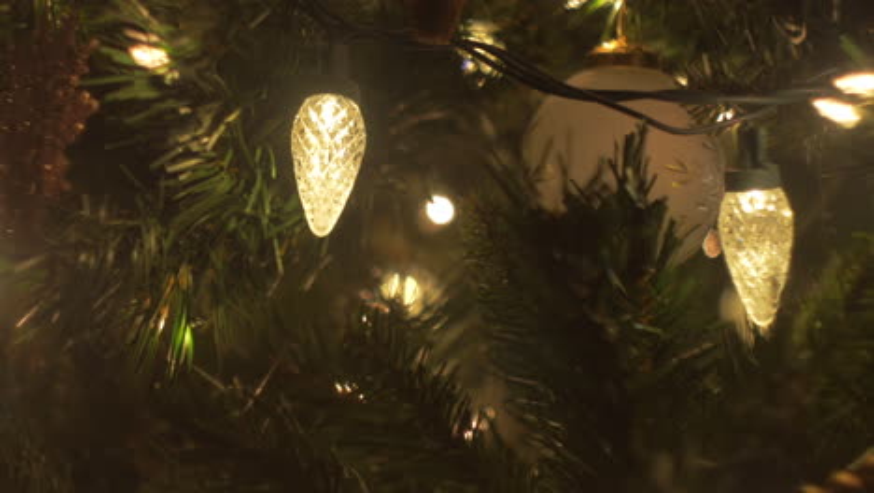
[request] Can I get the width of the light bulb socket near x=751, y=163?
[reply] 0.5 inches
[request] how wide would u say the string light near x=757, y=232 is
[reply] 0.7 inches
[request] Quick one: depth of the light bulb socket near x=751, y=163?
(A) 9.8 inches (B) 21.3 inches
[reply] A
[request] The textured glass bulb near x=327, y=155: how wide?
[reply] 0.7 inches
